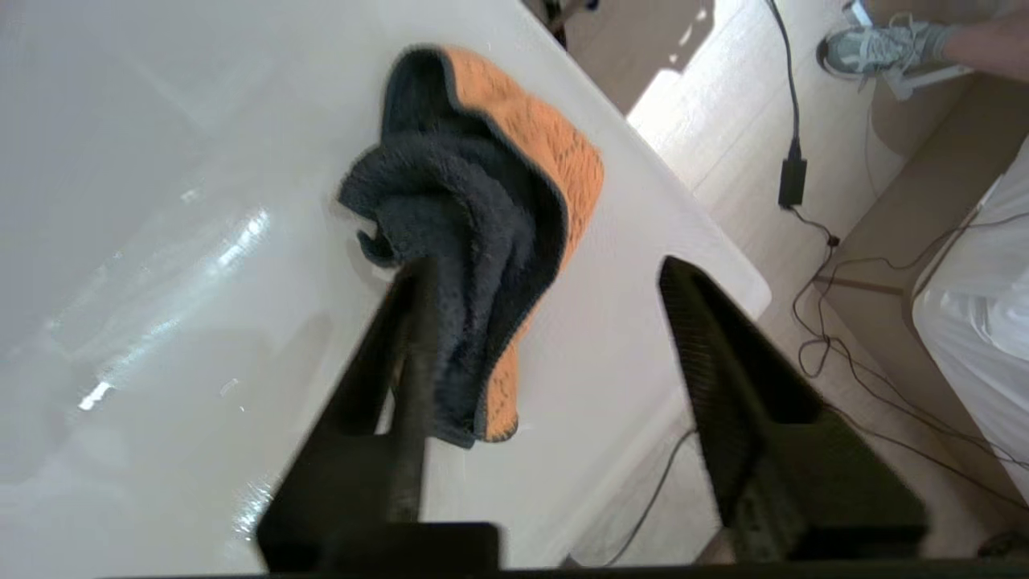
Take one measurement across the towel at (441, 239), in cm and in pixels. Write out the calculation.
True size ≈ 9.2 cm
Edges: (343, 205), (554, 280)
Size in pixels = √((554 − 343)² + (280 − 205)²) = 224 px
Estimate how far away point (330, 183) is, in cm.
22.5
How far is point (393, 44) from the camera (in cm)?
22.2
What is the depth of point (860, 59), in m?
1.173
